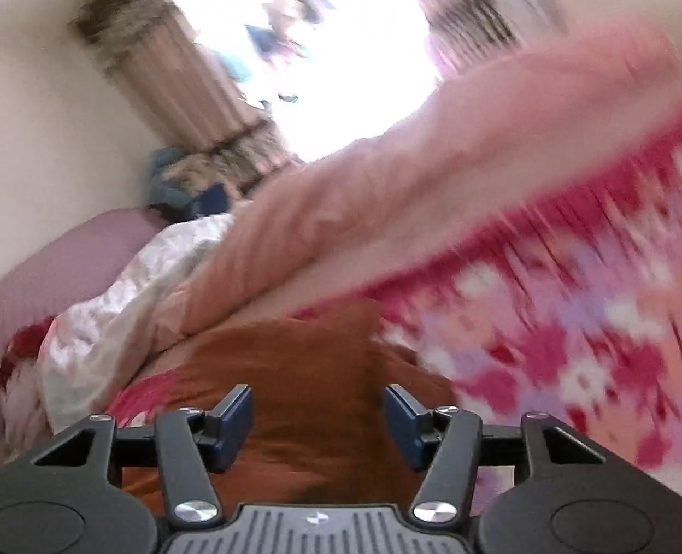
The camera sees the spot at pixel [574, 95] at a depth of 61.9 centimetres.
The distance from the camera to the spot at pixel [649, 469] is 16.0 centimetres.
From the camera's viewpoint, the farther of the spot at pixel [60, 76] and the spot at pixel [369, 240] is the spot at pixel [60, 76].
